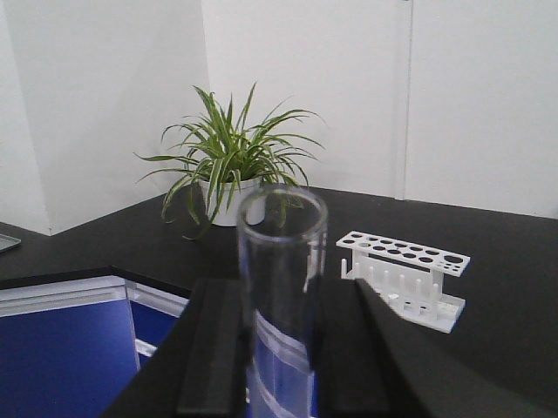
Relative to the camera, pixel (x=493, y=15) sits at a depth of 1088 millimetres.
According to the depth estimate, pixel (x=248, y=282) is 101 millimetres from the camera.
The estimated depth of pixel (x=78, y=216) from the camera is 1203 millimetres.
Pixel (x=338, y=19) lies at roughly 1290 millimetres from the camera.
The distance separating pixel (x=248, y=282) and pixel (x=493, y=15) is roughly 1223 millimetres.
